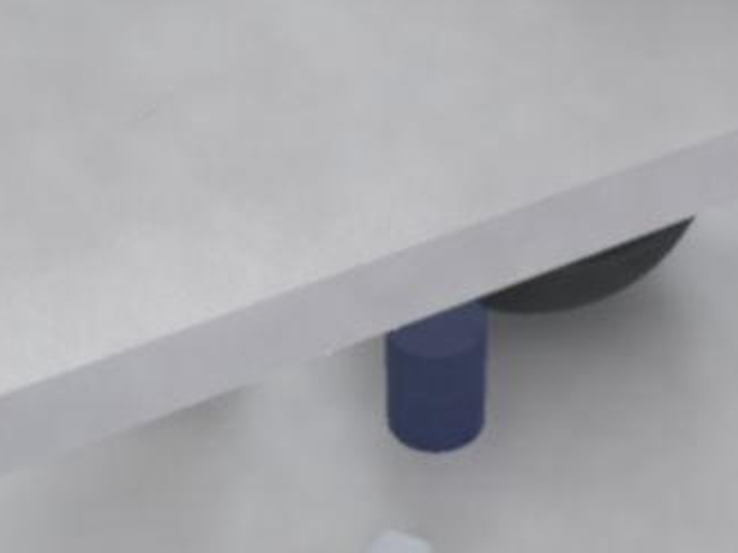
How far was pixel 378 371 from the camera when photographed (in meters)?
0.615

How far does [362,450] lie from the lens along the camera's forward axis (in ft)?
1.938

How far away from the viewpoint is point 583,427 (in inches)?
23.44

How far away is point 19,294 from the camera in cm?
31.6

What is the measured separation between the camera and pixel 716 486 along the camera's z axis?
0.577 m

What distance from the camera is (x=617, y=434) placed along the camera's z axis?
1.946 feet

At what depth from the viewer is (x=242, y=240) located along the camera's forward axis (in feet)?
1.064

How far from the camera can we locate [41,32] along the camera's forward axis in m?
0.369

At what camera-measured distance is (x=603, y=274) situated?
23.28 inches
